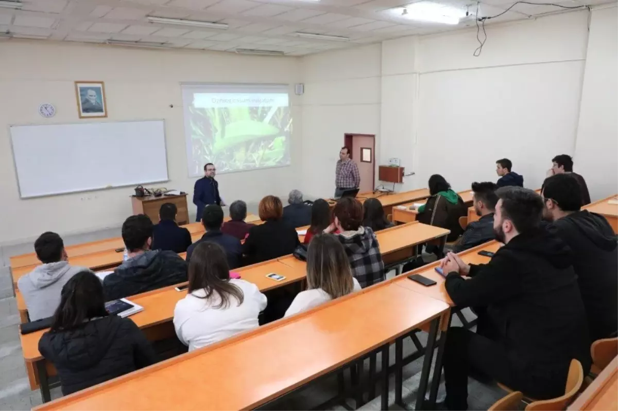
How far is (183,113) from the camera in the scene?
7848 millimetres

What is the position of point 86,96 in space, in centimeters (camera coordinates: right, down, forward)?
(-375, -183, 679)

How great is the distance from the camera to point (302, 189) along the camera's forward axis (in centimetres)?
979

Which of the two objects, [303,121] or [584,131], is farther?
[303,121]

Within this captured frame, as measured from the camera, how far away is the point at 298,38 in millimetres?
6695

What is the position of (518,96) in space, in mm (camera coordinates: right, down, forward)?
(2986, -1557, 5742)

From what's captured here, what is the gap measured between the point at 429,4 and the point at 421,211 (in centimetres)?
242

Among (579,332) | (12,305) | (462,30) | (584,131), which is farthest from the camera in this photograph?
(462,30)

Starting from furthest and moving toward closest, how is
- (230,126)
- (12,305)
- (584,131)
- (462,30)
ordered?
1. (230,126)
2. (462,30)
3. (584,131)
4. (12,305)

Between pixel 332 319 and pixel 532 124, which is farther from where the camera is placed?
pixel 532 124

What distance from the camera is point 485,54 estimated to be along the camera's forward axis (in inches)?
235

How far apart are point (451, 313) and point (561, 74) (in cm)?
462

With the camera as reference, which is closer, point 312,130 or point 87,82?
point 87,82

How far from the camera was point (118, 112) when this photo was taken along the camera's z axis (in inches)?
279

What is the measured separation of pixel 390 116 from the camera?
7348 mm

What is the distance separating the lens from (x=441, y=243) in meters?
4.23

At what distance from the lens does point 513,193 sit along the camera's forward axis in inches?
80.5

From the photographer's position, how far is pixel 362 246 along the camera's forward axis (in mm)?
2699

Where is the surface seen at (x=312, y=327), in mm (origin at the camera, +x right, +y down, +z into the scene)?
(16, 588, 1932)

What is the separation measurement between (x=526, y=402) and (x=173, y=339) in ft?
6.95

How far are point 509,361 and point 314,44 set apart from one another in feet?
21.6

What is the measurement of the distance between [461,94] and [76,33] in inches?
231

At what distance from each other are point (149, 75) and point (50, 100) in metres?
1.66
